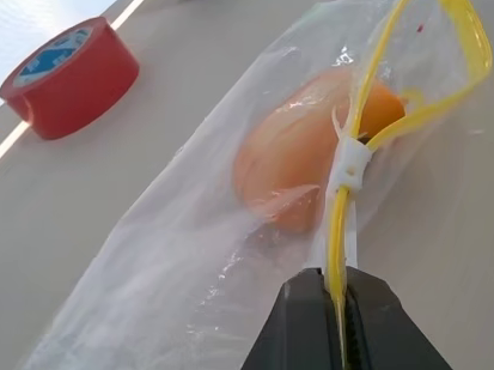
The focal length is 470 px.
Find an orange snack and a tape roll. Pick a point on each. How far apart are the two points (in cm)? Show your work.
Orange snack: pixel (284, 161), depth ≈ 17.6 cm
Tape roll: pixel (65, 85), depth ≈ 36.1 cm
Offset across the image ≈ 19.0 cm
Depth offset = 36.1 - 17.6 = 18.5 cm
Straight-line distance = sqrt(offset across the image^2 + depth offset^2) = sqrt(19.0^2 + 18.5^2) = 26.5 cm
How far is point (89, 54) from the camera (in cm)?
36.3
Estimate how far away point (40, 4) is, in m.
0.709
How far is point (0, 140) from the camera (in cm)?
45.1
